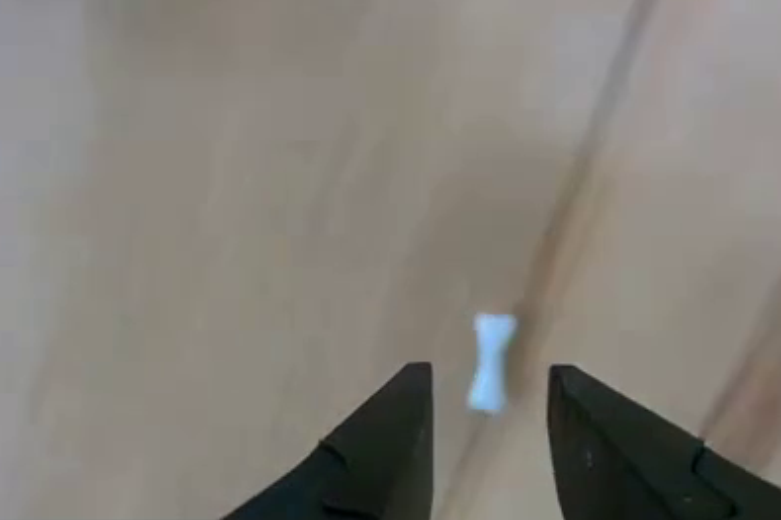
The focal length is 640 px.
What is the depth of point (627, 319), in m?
0.16
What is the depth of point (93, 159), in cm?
14.5
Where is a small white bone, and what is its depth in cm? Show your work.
Position in the image: (493, 325)
Edges: (489, 412), (496, 315)
Size in pixels = sqrt((496 - 489)^2 + (412 - 315)^2) = 97 px
Real size ≈ 2.6 cm
Depth = focal length * real size / size in pixels = 640 * 2.6 / 97 = 17.2 cm
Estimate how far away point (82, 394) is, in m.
0.16
